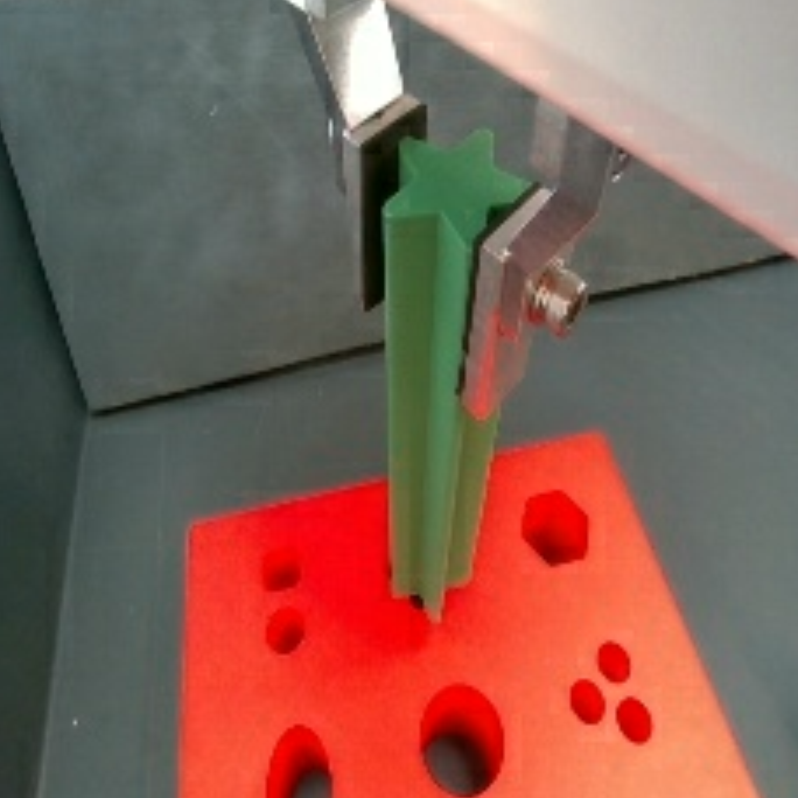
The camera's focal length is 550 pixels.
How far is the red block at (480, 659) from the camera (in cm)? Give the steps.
Physical size ≈ 23.3 cm
Opposite edges: (187, 659), (698, 659)
Size in the image = 698 − 187 = 511 px
Depth = focal length × physical size / size in the image = 550 × 23.3 / 511 = 25.1 cm
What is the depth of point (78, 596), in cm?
32.2
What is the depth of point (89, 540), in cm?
34.0
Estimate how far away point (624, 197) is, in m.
0.42
